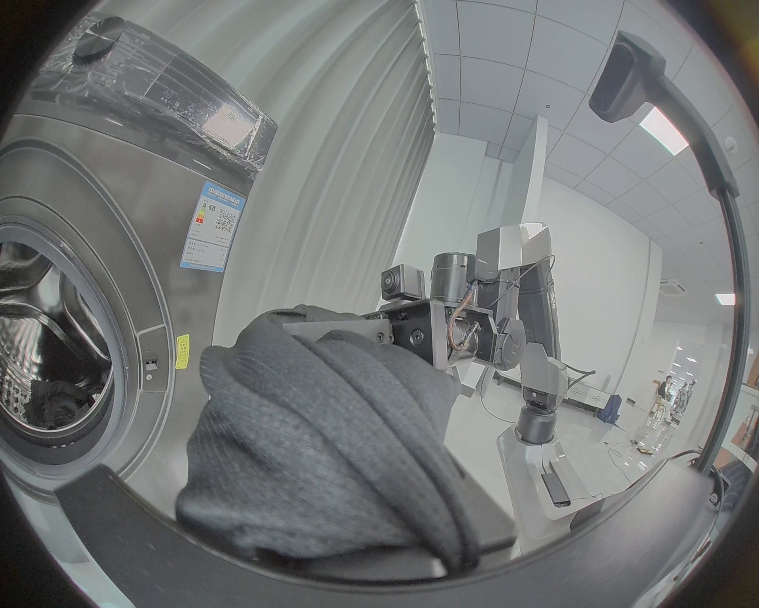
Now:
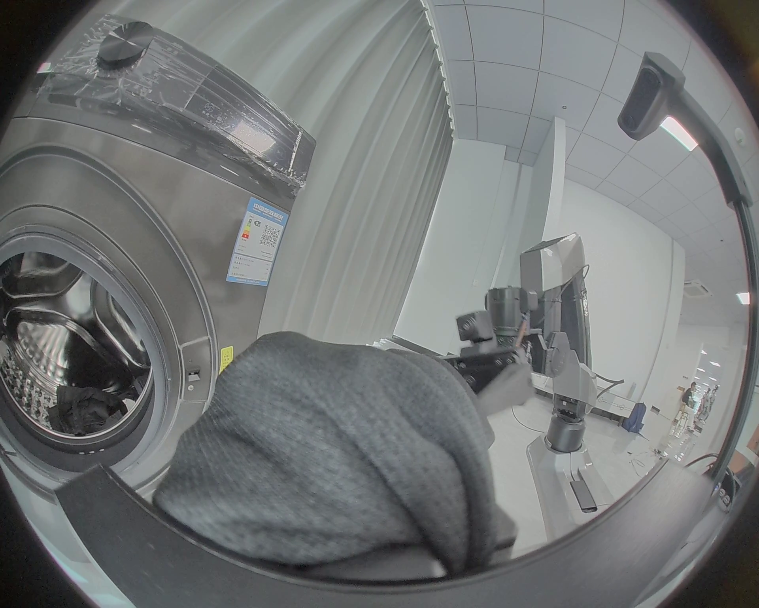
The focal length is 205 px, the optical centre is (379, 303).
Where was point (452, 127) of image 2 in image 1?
[435, 121]
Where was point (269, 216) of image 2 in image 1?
[225, 201]
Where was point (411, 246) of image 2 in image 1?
[388, 238]
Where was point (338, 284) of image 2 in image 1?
[311, 275]
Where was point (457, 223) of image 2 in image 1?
[435, 216]
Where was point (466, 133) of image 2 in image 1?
[448, 128]
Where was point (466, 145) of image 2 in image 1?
[448, 139]
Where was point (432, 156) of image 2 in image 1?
[412, 149]
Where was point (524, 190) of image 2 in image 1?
[503, 186]
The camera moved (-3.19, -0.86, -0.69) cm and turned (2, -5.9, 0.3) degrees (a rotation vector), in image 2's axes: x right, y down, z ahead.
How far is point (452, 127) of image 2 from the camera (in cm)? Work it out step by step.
Same point in image 1: (435, 121)
Lens distortion: too large to triangulate
Depth by eye ~ 204.6 cm
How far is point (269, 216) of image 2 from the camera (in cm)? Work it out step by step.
Same point in image 1: (225, 201)
Lens distortion: too large to triangulate
Depth by eye ~ 24.4 cm
